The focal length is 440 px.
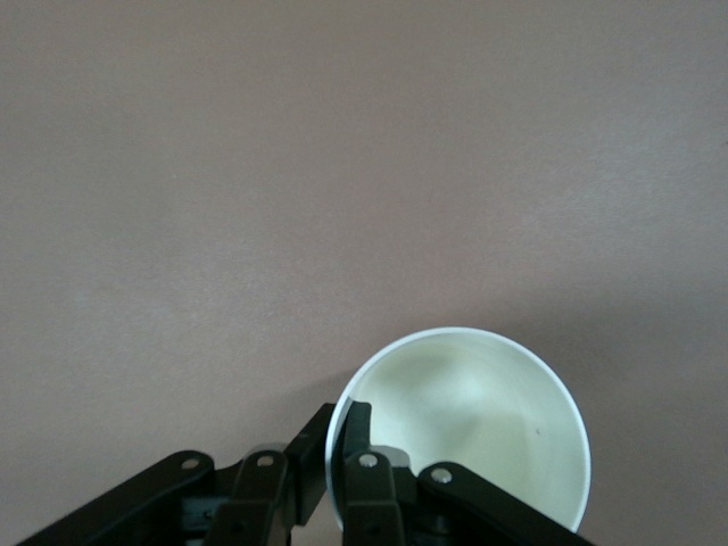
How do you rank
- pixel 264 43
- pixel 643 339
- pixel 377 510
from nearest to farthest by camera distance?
pixel 377 510 → pixel 643 339 → pixel 264 43

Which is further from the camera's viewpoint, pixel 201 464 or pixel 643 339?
pixel 643 339

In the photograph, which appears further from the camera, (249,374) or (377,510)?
(249,374)

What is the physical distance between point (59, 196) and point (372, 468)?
0.22 metres

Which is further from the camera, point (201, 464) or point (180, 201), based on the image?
point (180, 201)

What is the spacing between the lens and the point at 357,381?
5.62 inches

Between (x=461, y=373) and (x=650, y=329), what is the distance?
99 mm

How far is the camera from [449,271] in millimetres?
220

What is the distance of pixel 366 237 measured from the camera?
0.22 metres

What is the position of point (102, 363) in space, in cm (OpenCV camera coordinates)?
(-13.5, 4.4, 22.4)

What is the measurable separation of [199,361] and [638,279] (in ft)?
0.73

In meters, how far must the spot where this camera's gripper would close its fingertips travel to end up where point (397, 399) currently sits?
0.04

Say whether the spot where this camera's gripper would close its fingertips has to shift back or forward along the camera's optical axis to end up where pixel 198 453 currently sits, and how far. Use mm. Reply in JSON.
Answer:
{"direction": "back", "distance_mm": 51}

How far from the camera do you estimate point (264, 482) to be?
10.5cm

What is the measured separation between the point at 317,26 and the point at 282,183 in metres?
0.09

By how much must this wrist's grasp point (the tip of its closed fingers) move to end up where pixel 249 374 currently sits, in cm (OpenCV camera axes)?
(-4.8, -1.4, 5.5)

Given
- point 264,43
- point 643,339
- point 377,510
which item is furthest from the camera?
point 264,43

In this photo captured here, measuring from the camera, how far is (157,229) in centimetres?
22.9

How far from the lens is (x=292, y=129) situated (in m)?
0.23

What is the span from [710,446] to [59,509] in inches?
12.44

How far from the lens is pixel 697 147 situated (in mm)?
220

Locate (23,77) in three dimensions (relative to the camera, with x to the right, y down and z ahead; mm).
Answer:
(-190, -110, 242)

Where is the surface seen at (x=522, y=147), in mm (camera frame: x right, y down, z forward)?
(79, -67, 225)

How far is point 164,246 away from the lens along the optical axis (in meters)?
0.23

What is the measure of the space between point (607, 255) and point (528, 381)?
10.1cm

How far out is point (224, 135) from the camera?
233mm

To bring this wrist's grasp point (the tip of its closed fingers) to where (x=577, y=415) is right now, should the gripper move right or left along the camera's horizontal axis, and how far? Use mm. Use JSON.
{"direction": "right", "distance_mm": 75}
